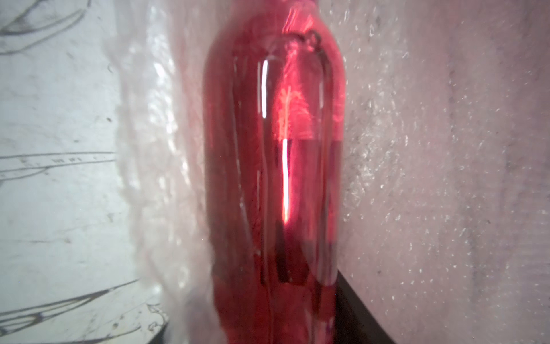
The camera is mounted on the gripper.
Question: ok so point (415, 266) and point (147, 116), which one is further away from the camera in this shot
[A] point (147, 116) [B] point (415, 266)
Answer: [B] point (415, 266)

Question: From where this photo was taken, how far away is point (186, 141)?
[A] 4.9 cm [B] 9.5 cm [C] 18.3 cm
Answer: [B] 9.5 cm

Question: What distance is point (90, 46) from the camera at?
[A] 8.1 cm [B] 13.8 cm [C] 4.8 cm
Answer: [A] 8.1 cm

Question: Tell me which of point (366, 103) and point (311, 273) sits nearer to the lens.
[A] point (311, 273) [B] point (366, 103)
Answer: [A] point (311, 273)

Question: how far away is point (238, 314) from the camera in this shot
[A] 14.6 cm [B] 7.7 cm [C] 27.8 cm
Answer: [B] 7.7 cm

Question: Could you tell me how far apart point (147, 116) and point (186, 141) really are, in centimeters?
Answer: 1.9 cm

Question: Next, the distance between point (90, 46) and point (366, 103).
[A] 7.6 cm [B] 14.4 cm
Answer: [B] 14.4 cm

